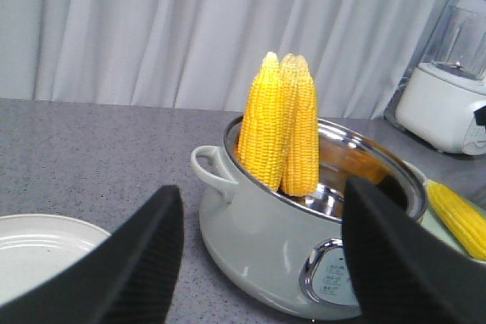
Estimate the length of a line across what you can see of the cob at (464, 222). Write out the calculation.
True size ~ 5.4 cm
Opposite edges: (452, 233), (477, 211)
Size in pixels = sqrt((477 - 452)**2 + (233 - 211)**2) = 33 px
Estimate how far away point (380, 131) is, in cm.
103.6
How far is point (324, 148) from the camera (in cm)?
58.5
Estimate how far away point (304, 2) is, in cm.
84.5
